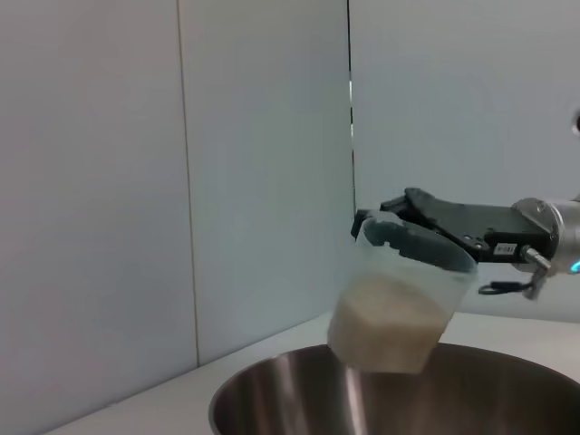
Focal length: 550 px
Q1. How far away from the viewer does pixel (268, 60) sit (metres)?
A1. ~0.791 metres

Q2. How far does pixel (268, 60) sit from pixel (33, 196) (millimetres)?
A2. ~408 millimetres

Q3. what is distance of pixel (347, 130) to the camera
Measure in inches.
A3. ~38.2 inches

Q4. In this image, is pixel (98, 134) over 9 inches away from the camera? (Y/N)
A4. Y

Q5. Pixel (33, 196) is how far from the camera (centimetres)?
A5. ~50.6 centimetres

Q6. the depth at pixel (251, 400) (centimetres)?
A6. ~37.0 centimetres

